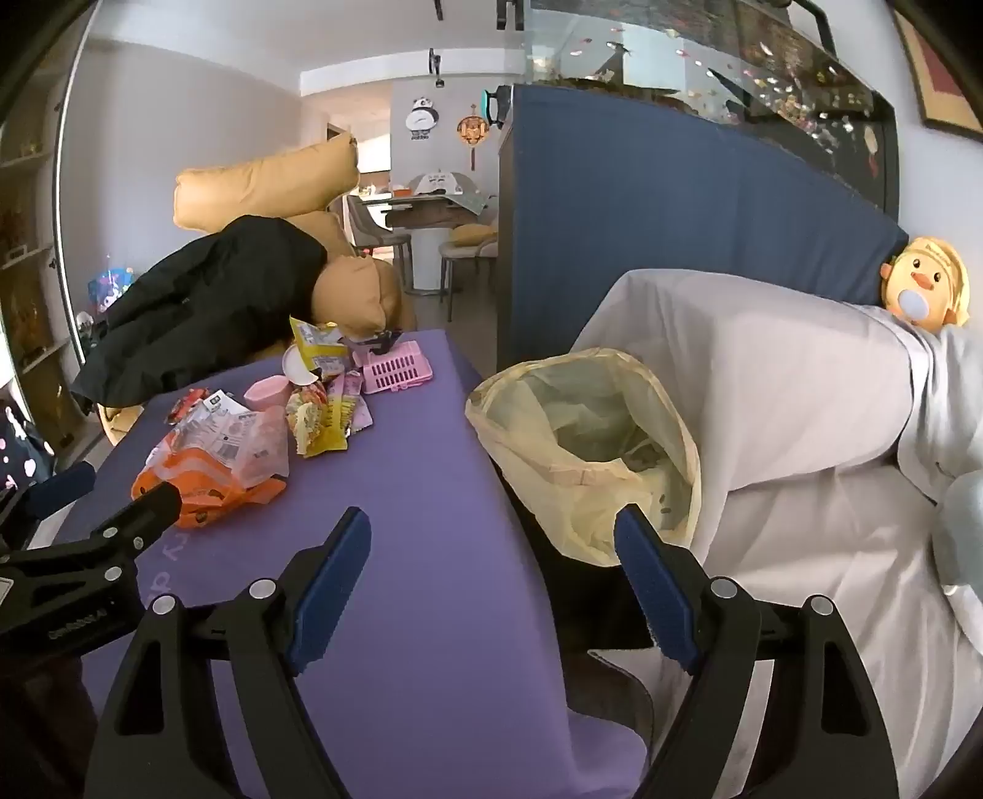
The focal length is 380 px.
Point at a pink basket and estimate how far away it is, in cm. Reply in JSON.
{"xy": [404, 367], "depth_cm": 42.6}
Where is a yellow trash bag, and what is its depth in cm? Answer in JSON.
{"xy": [585, 434], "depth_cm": 40.6}
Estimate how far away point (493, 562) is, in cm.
23.2
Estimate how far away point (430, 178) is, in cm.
260.7
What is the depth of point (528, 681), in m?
0.16
